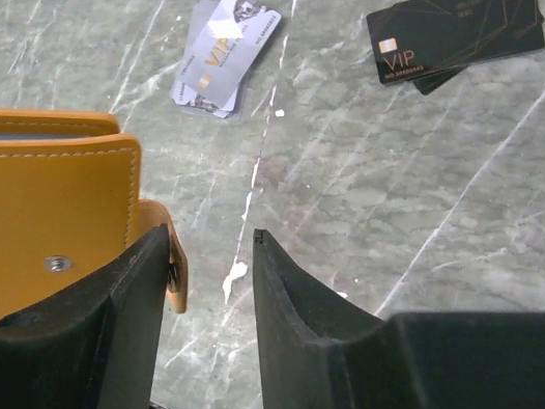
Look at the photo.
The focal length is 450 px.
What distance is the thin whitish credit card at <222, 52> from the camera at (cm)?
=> 36.2 centimetres
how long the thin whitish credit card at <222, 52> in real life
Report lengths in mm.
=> 85 millimetres
